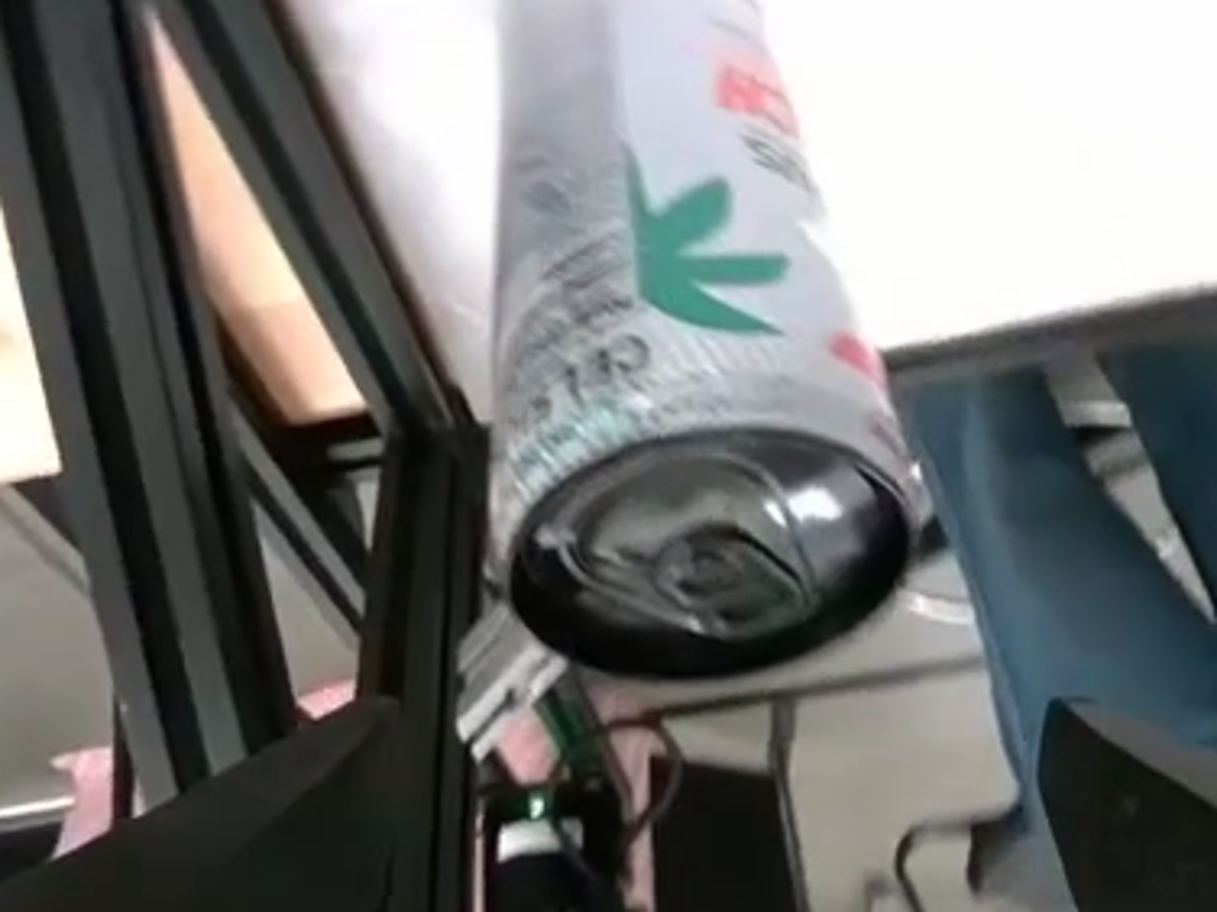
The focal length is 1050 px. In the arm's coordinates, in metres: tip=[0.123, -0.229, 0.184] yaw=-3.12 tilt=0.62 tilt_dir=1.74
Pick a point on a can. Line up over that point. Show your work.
Can: at (697, 499)
Where the gripper would land: (651, 356)
Error right in the image ≈ 0.005 m
Error up in the image ≈ -0.015 m
Image right, in the arm's axes = (cos(yaw), sin(yaw)) = (cos(-3.12), sin(-3.12)) = (-1.000, -0.022)
Image up, in the arm's axes = (-sin(yaw), cos(yaw)) = (0.022, -1.000)
Move = error right · image right + error up · image up = 0.005 · (-1.000, -0.022) + (-0.015) · (0.022, -1.000) = (-0.005, 0.015) m
Goal = tip + move = (0.123, -0.229) + (-0.005, 0.015) = (0.118, -0.214) m
Length of the move = √((-0.005)² + 0.015²) = 0.016 m
Already lined up (within 0.02 m)? 0.016 < 0.02, so yes
